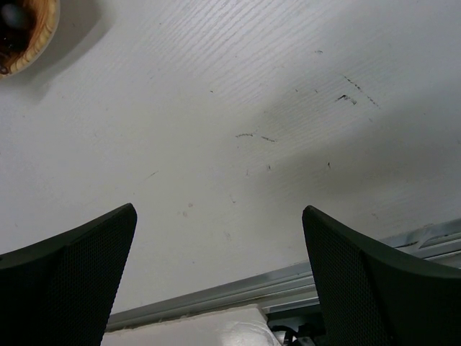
* **deeper object, the point at column 337, row 306 vs the point at column 177, row 79:** point at column 177, row 79
* **camera-to-bowl seen at column 26, row 34 distance (mm):** 253
* **the point at column 141, row 248 behind the point at column 411, row 249 (depth) (mm):** 120
* **the point at column 304, row 280 depth (mm):** 295
* **shallower of the point at column 370, row 65 and the point at column 92, row 282:** point at column 92, row 282
* **Distance (the point at column 304, row 280, the bowl seen at column 26, row 34) (mm):** 357
